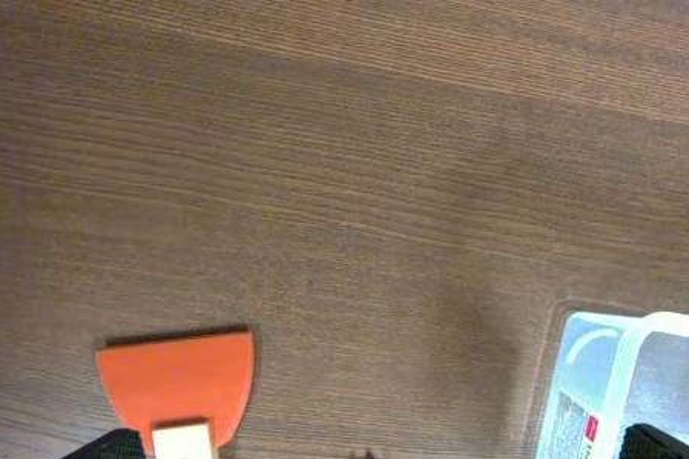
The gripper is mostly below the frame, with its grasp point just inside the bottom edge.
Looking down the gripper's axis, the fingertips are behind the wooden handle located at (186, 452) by 15.9cm.
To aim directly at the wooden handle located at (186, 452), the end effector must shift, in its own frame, down.
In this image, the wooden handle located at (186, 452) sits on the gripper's left.
